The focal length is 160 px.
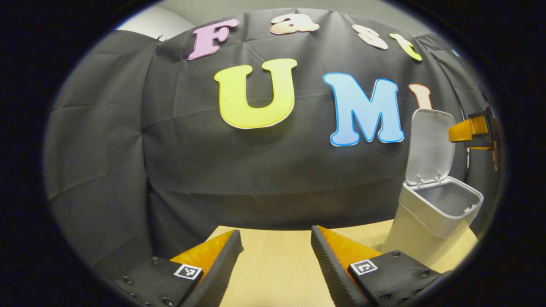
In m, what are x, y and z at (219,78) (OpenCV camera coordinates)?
(-0.227, -0.376, 0.577)

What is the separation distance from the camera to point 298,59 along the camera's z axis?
56.7 centimetres

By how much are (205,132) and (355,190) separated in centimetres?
70.1

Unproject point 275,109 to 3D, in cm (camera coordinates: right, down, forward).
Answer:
(1.0, -19.3, 57.7)

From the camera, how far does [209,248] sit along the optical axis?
0.297 feet

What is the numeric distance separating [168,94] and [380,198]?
1197 mm

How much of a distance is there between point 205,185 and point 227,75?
0.566m

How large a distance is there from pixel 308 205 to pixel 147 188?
883mm

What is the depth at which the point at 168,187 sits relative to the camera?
2.134 feet

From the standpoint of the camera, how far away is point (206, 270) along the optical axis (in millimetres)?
60

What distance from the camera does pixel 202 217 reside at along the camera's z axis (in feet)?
2.151

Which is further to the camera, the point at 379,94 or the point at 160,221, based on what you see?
the point at 160,221

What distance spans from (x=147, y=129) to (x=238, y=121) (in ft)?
1.748

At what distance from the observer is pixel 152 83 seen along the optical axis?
596 millimetres

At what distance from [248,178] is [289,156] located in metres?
0.191

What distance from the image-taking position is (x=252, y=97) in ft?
1.915

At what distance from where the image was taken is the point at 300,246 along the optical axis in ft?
1.572

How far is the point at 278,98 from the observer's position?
573mm

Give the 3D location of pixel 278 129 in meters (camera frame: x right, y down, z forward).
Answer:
(0.022, -0.106, 0.589)
